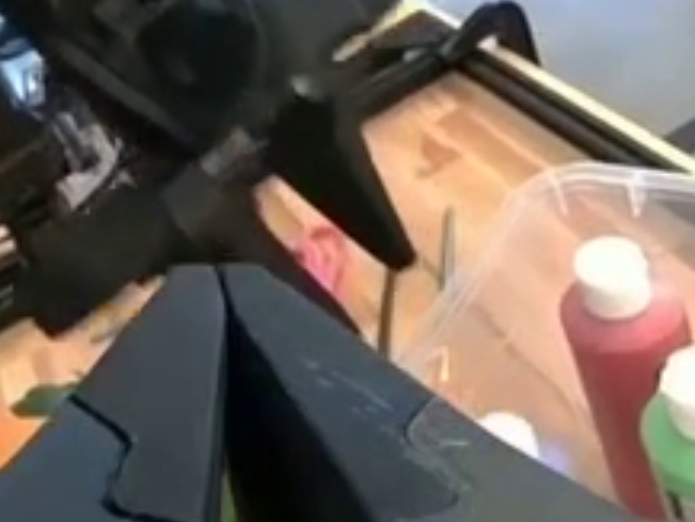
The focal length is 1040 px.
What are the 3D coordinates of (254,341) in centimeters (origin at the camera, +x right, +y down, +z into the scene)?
(-0.8, 0.7, 8.8)

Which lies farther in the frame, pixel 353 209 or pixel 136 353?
pixel 353 209

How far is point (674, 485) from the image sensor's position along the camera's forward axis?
0.427 meters

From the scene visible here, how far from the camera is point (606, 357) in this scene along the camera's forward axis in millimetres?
477

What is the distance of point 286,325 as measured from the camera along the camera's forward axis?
90mm

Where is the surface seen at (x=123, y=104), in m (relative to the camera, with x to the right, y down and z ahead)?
(-0.078, -0.054, 0.350)

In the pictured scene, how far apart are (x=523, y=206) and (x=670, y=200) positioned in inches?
2.52

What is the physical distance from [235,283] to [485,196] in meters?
0.684

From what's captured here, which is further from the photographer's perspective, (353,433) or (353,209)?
(353,209)

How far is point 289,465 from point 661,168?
0.676 meters

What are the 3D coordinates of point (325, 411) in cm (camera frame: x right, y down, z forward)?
(-0.2, 1.0, 7.6)

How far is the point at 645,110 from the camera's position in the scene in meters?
2.181

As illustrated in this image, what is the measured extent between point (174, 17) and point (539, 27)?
2273 millimetres

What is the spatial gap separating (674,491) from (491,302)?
0.130 meters

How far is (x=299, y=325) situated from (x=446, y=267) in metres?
0.647

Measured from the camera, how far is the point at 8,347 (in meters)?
0.815

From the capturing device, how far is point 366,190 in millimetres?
401

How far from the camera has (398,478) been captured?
67 millimetres

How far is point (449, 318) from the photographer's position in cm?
49.3

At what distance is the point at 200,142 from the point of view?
1.153 feet
